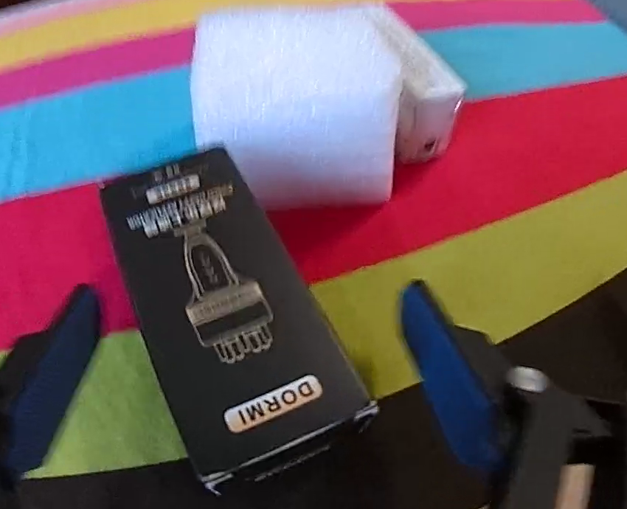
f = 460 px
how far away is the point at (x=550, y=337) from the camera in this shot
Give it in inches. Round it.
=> Maybe 6in.
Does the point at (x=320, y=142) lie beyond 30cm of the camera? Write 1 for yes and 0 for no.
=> 0
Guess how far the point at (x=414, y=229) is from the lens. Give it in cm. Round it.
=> 16cm.
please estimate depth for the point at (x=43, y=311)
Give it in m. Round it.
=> 0.13m or so.
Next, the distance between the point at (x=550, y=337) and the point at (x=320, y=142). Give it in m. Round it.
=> I'd say 0.10m.
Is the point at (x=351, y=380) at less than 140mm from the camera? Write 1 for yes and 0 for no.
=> 1
